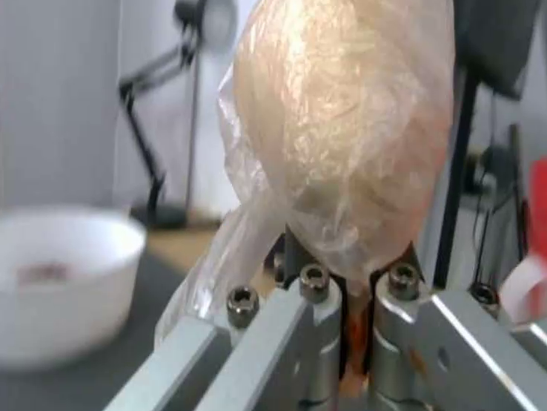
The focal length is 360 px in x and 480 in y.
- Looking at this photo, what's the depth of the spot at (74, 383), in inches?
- The camera is 18.1in from the spot at (74, 383).
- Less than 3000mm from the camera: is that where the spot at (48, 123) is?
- yes
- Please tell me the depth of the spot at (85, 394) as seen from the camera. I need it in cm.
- 44.8cm.
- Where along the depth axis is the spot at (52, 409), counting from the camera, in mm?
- It's roughly 428mm from the lens.
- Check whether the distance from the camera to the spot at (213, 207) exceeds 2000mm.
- no
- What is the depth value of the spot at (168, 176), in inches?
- Maybe 45.9in.
